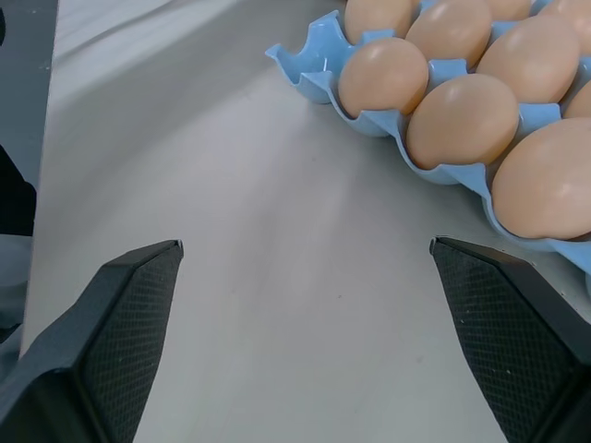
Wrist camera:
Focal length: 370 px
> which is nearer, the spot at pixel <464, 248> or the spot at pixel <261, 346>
The spot at pixel <464, 248>.
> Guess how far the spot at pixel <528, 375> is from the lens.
6.4cm.
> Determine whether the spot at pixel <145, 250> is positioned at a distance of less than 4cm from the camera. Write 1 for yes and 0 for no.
0
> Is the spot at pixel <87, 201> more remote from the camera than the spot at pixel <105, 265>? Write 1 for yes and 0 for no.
1
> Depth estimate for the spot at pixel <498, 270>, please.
7.2cm.
